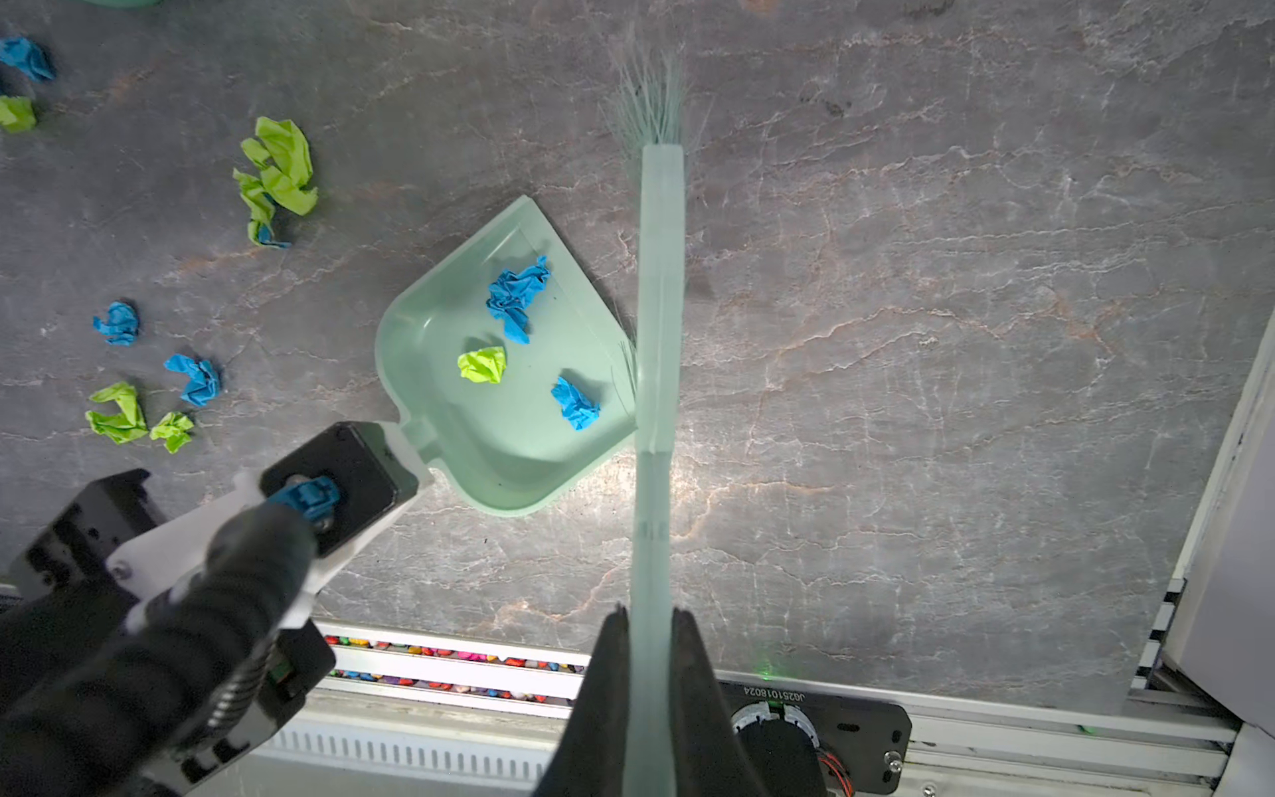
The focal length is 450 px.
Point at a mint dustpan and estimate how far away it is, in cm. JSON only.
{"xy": [493, 436], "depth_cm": 30.0}
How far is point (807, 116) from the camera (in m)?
0.25
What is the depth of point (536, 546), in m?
0.32
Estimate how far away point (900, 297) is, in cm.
26.6
